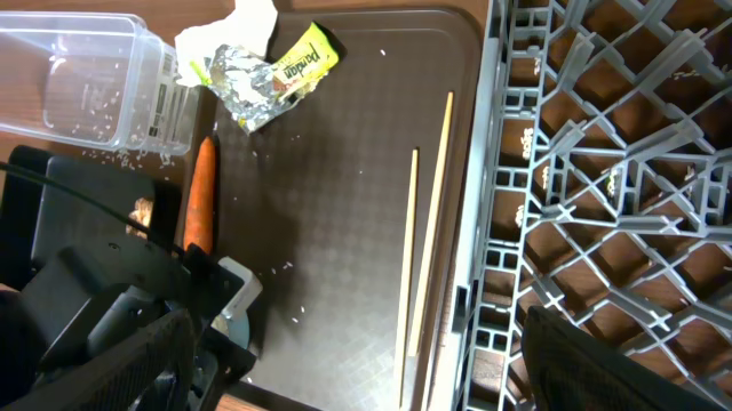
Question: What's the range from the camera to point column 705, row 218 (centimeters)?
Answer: Somewhere near 25.8 centimeters.

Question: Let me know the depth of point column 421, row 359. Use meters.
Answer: Approximately 0.332 meters.

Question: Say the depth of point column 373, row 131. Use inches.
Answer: Point column 373, row 131 sits about 14.2 inches away.

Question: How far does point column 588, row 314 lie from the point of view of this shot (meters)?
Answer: Looks like 0.280 meters.

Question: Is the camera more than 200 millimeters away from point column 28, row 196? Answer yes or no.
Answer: Yes

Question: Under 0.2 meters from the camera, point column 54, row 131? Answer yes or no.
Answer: No

